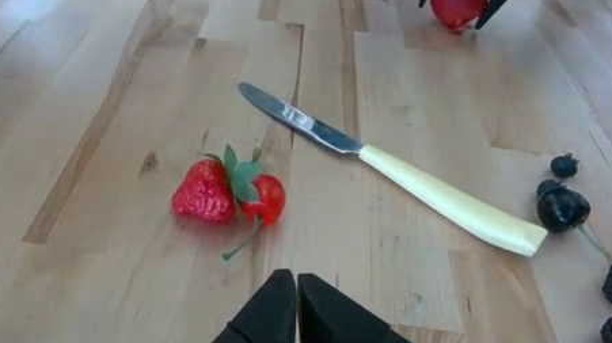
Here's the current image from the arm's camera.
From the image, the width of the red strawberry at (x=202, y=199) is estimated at 29 millimeters.
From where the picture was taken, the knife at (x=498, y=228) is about 230 millimeters away.
